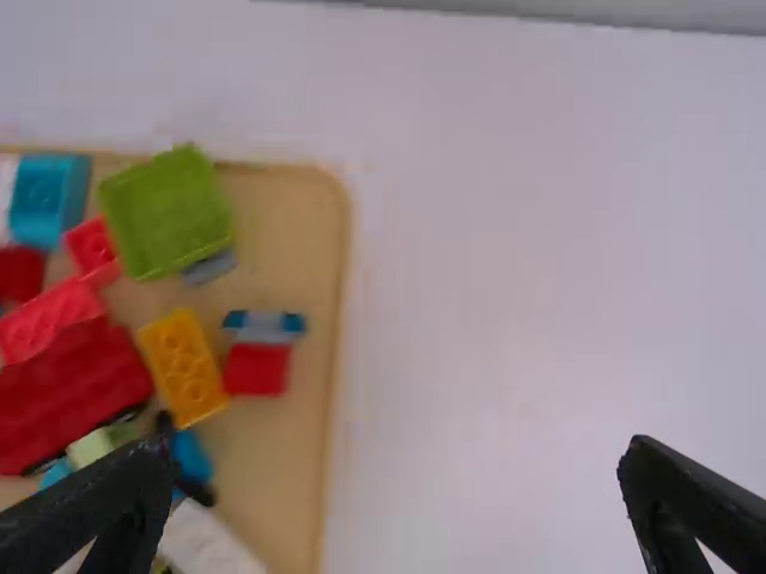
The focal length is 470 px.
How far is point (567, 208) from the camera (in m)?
0.32
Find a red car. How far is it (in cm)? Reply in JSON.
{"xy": [72, 396], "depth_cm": 26.2}
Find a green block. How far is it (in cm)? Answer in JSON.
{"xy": [169, 214], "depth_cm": 28.6}
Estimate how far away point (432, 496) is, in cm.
28.6
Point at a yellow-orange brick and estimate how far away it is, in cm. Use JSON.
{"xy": [186, 365], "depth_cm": 27.2}
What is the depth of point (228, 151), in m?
0.32
